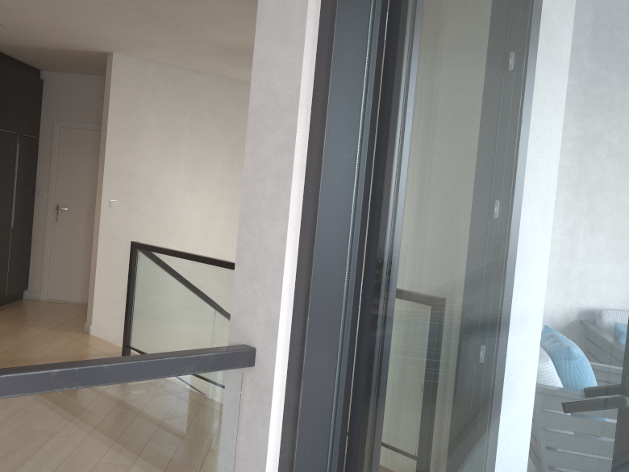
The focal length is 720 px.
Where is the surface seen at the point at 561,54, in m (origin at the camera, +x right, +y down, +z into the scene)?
(0.51, -0.38, 1.49)

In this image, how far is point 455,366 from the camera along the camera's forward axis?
1.66m

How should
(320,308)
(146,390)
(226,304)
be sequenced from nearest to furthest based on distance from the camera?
(146,390) < (320,308) < (226,304)

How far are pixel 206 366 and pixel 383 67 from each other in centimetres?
88

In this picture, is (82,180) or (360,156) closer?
(360,156)

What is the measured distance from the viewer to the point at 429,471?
1699 mm

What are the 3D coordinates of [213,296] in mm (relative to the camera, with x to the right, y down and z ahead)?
(-738, 441, 5199)

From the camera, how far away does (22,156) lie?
7.88 metres

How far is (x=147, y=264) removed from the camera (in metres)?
5.85

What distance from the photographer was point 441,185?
170cm

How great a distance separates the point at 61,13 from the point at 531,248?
4.70 meters

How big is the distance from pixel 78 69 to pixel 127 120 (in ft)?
5.19

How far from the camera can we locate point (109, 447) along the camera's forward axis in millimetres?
1636

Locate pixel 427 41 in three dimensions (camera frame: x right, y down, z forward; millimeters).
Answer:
(274, -470, 1735)

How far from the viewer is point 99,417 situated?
1611 mm

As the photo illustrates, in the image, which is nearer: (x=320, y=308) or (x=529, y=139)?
(x=529, y=139)

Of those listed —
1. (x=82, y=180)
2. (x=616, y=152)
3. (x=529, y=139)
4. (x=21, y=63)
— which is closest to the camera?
(x=616, y=152)

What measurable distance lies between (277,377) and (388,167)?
0.61 meters

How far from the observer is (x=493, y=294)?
1593mm

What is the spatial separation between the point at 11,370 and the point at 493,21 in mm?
1283

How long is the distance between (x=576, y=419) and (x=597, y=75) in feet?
2.26

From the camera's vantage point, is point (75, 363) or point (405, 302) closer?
point (75, 363)

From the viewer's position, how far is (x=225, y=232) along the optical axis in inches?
309
